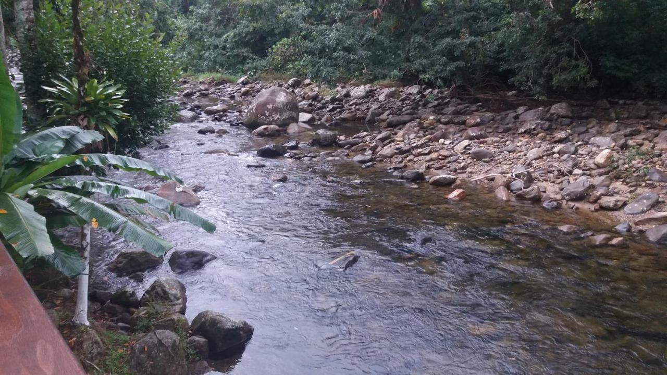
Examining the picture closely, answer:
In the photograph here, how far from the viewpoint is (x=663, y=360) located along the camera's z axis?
4.77 metres

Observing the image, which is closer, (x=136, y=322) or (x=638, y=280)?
(x=136, y=322)

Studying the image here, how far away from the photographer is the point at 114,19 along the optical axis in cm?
838

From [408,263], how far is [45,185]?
4.49m

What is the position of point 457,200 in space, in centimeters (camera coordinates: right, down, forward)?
(236, 24, 952)

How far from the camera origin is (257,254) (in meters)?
7.17

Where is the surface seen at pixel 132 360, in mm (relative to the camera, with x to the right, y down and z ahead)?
(-1649, 1419, 4113)

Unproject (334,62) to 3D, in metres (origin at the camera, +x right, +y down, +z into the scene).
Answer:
(0.04, -3.68, 14.81)

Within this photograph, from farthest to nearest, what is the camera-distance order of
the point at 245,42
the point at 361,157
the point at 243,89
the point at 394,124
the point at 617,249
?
the point at 245,42
the point at 243,89
the point at 394,124
the point at 361,157
the point at 617,249

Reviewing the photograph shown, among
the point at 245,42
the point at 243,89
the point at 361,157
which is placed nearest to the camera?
the point at 361,157

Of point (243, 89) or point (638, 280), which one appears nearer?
point (638, 280)

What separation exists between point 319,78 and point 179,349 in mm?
11959

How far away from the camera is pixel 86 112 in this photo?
19.8 ft

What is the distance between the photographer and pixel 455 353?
496cm

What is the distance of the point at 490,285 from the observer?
6270 millimetres

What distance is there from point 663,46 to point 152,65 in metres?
10.4

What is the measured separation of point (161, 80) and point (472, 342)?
676 centimetres

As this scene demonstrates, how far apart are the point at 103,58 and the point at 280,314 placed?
512 centimetres

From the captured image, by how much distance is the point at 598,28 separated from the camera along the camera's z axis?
11.1m

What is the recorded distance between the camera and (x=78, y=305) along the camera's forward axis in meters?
4.32

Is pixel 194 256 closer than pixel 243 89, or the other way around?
pixel 194 256

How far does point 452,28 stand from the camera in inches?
527

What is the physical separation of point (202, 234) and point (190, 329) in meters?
3.06
